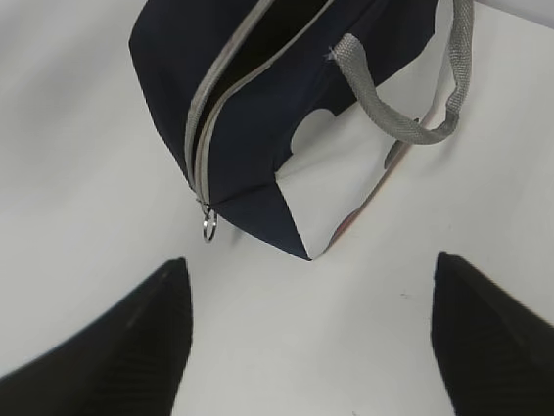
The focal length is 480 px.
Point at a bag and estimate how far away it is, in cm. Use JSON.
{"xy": [253, 66], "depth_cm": 24.7}
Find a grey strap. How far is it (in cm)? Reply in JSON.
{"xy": [348, 53], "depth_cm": 23.8}
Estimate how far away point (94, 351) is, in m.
0.077
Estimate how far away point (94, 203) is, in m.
0.460
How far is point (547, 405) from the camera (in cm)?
6.7
